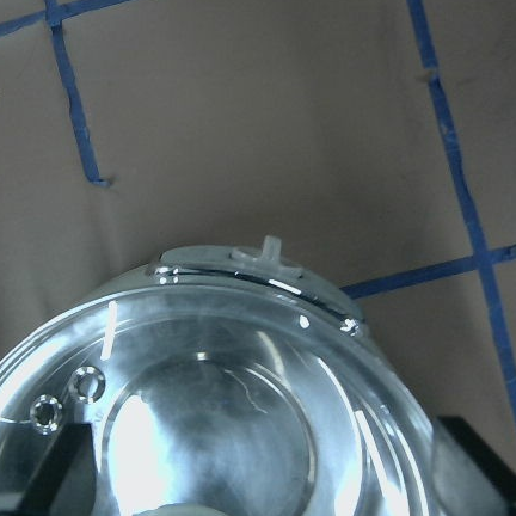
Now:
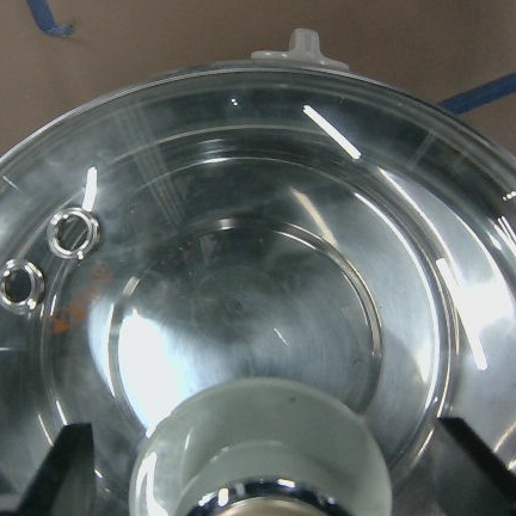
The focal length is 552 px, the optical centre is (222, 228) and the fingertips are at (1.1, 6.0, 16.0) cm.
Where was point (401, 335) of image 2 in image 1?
[332, 463]
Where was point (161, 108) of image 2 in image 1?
[156, 299]
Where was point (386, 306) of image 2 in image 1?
[322, 438]
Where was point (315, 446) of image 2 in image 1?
out of view
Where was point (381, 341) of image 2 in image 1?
[316, 465]
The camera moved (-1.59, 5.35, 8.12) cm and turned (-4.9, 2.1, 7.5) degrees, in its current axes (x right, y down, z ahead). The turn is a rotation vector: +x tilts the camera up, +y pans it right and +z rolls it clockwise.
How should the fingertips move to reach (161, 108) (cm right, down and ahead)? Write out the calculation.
Same point in image 1: (156, 299)
Lens distortion: small
Without the rotation = (156, 299) rotated by (4.9, -2.1, -7.5) degrees = (143, 261)
Disparity in y = 261 − 108 = 153 px
Pixels from centre = 261 − 228 = 33 px
Depth = (focal length × move down − pixels from centre × move ahead) ÷ disparity = (552 × 5.35 − 33 × 8.12) ÷ 153 = (2953.2 − 267.96) ÷ 153 = 2685.24 ÷ 153 = 17.6 cm
Right of the camera = (x − centre x) × depth ÷ focal length = (161 − 222) × 17.6 ÷ 552 = -1.9 cm
Down from the camera = (y − centre y) × depth ÷ focal length = (108 − 228) × 17.6 ÷ 552 = -3.8 cm
Offset = (right, down, depth) − fingertips = (-1.9, -3.8, 17.6) − (1.1, 6.0, 16.0) = (-3.0, -9.8, 1.6) cm
Between the fingers? no
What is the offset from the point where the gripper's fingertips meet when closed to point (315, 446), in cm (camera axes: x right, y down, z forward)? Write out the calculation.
Same point in image 1: out of view, so can't triangulate
Depth ≈ 14.4 cm
Right of the camera = (x − centre x) × depth ÷ focal length = (315 − 222) × 14.4 ÷ 552 = 2.4 cm
Down from the camera = (y − centre y) × depth ÷ focal length = (446 − 228) × 14.4 ÷ 552 = 5.7 cm
Offset = (right, down, depth) − fingertips = (2.4, 5.7, 14.4) − (1.1, 6.0, 16.0) = (1.3, -0.3, -1.6) cm
Between the fingers? yes
